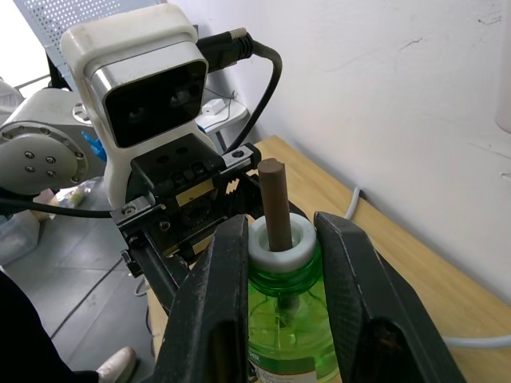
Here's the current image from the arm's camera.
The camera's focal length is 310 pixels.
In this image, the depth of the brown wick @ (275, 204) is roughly 8.3 cm.
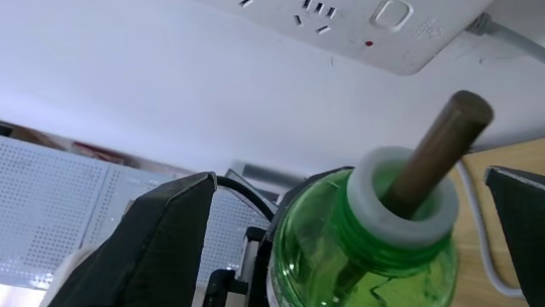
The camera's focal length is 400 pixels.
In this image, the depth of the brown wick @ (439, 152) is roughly 6.9 cm.
